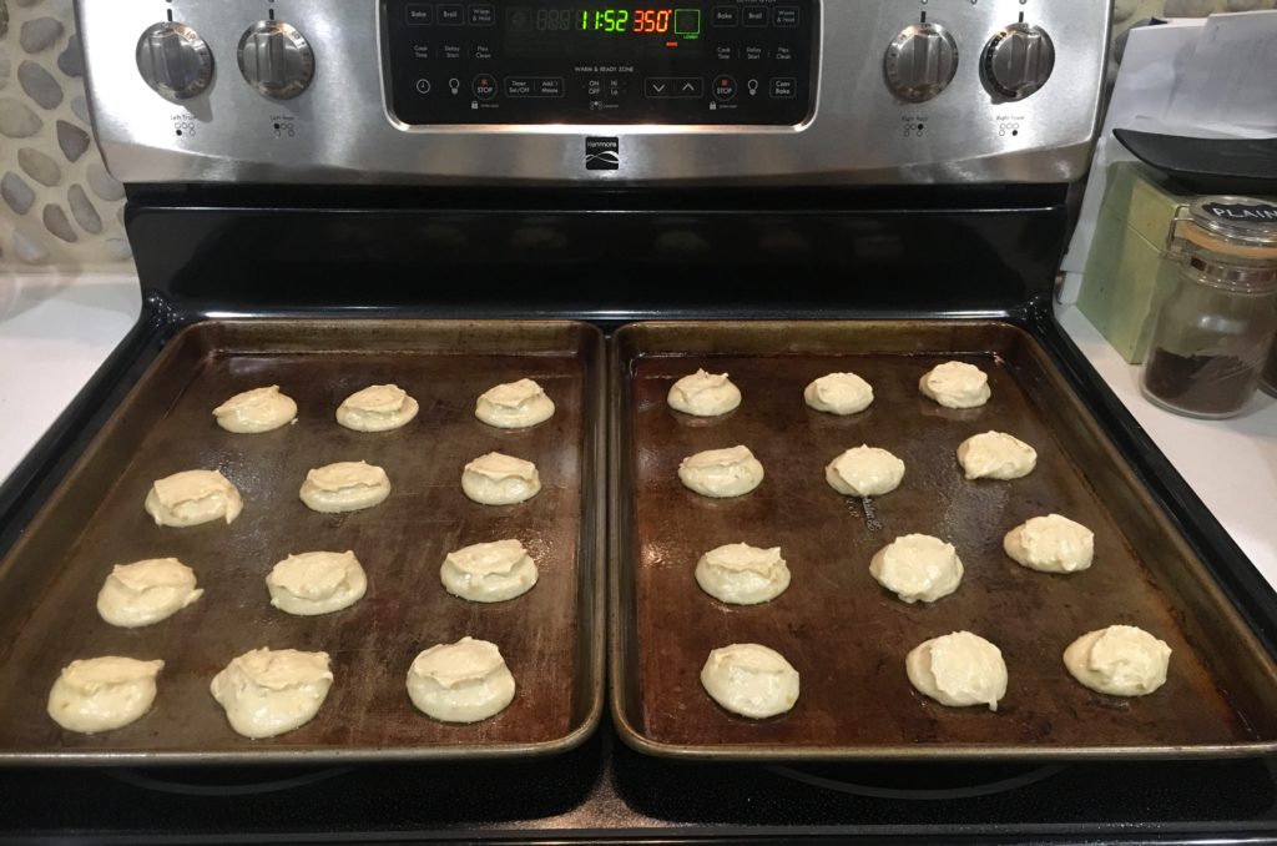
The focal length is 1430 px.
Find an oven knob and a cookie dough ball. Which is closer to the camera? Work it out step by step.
Oven knob: at (173, 60), depth: about 98.2 cm
Cookie dough ball: at (272, 690), depth: about 82.1 cm
Comparison: 82.1 < 98.2
Closer to the camera: cookie dough ball
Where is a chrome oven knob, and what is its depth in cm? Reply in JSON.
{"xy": [276, 59], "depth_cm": 98.4}
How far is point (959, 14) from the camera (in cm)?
99.3
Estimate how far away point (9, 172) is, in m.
1.181
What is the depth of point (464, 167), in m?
1.036
